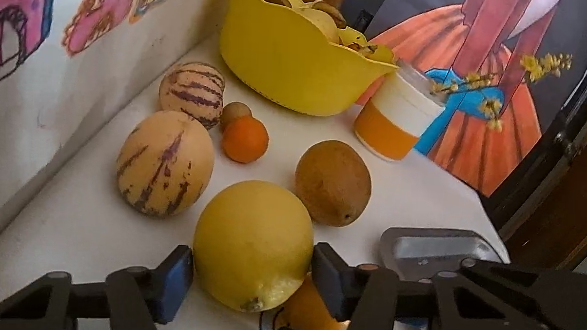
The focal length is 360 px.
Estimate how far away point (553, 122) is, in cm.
72.4
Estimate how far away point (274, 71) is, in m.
0.325
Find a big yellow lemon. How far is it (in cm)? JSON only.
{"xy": [252, 246], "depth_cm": 13.4}
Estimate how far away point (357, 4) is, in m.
0.643
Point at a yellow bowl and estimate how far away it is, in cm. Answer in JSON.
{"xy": [277, 51], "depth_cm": 31.0}
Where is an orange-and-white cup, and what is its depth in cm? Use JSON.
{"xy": [390, 124], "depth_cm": 38.5}
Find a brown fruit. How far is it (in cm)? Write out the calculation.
Location: (331, 174)
Endpoints: (310, 148), (356, 218)
Size in the image = sqrt((356 - 310)^2 + (218 - 148)^2) = 84 px
Physical size: about 5.7 cm
Depth = focal length * physical size / size in the image = 360 * 5.7 / 84 = 24.4 cm
